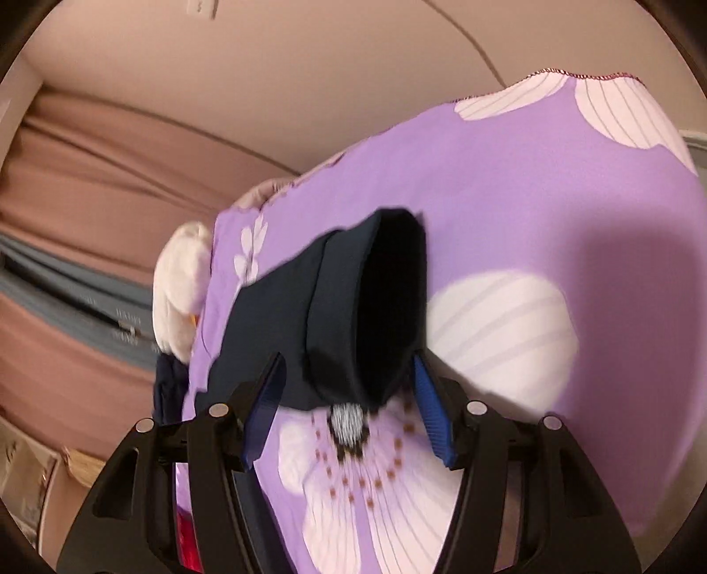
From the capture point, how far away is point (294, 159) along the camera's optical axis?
4.104 feet

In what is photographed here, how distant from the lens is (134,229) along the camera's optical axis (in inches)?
42.71

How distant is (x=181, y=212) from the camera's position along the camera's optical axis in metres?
1.198

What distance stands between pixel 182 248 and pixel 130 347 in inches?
36.84

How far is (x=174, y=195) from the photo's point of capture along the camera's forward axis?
1.152 meters

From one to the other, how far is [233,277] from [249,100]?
68.1 cm

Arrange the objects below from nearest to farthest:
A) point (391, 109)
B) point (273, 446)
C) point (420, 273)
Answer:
point (420, 273) < point (273, 446) < point (391, 109)

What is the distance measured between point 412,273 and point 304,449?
15.4 centimetres

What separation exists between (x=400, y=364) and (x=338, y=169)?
0.234 metres

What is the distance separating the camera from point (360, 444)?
137 mm

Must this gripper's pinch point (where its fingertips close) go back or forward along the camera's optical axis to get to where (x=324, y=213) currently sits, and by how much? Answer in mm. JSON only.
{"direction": "forward", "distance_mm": 145}

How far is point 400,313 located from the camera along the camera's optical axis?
0.445ft

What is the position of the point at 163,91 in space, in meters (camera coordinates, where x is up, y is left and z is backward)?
(0.880, 0.826, -0.750)

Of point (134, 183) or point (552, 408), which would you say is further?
point (134, 183)

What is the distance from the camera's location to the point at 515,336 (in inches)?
3.58

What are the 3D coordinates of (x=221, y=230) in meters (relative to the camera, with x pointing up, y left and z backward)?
(0.169, 0.369, -0.716)

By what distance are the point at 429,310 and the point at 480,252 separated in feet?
0.127

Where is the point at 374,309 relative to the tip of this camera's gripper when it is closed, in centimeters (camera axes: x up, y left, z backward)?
(2.6, -1.3, -1.5)

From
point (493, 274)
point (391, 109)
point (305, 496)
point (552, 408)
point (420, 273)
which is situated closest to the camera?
point (552, 408)

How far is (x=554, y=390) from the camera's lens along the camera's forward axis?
0.071 m

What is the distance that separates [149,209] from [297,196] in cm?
125.1

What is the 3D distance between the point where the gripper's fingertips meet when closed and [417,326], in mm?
37

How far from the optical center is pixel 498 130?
121mm

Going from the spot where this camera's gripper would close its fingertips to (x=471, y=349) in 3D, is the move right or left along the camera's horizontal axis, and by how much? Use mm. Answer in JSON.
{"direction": "right", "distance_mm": 51}

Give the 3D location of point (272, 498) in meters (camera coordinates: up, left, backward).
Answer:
(-0.212, 0.077, -0.207)

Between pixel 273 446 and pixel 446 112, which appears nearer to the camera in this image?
pixel 446 112

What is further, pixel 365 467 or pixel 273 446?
pixel 273 446
